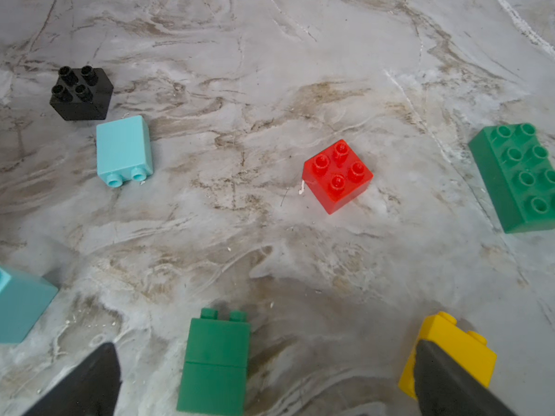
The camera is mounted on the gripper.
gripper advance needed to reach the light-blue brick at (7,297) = 0.051 metres.
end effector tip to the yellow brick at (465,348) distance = 0.119 metres.
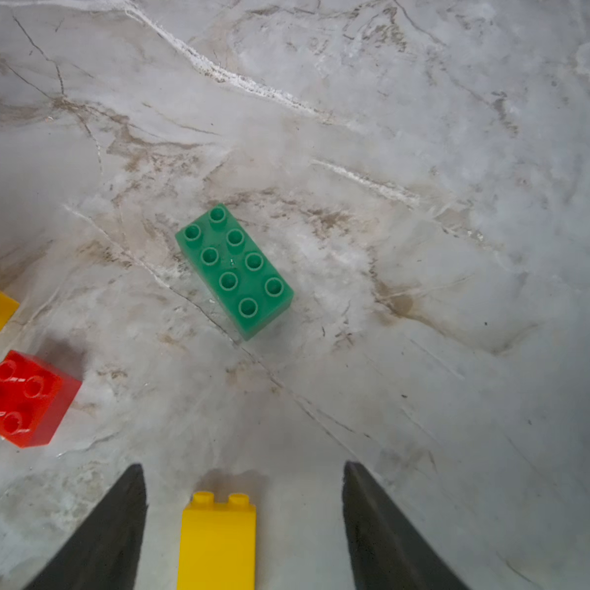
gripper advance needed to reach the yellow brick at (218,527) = 0.021 metres.
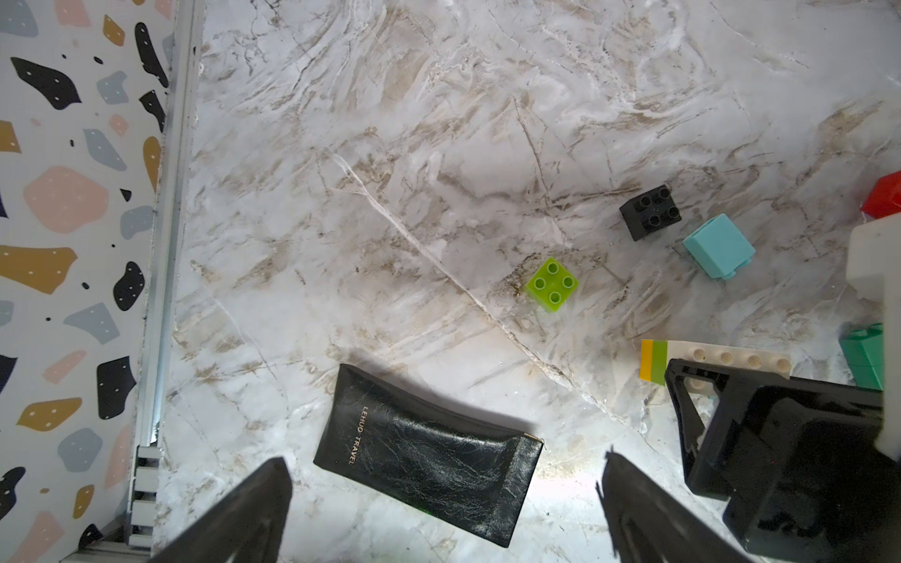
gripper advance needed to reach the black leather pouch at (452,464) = 0.105 metres.
